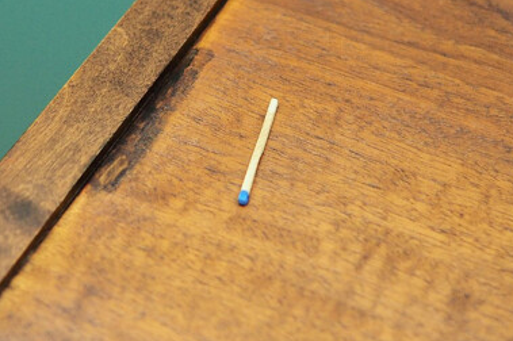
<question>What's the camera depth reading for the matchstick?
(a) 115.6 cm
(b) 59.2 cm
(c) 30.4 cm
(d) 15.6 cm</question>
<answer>b</answer>
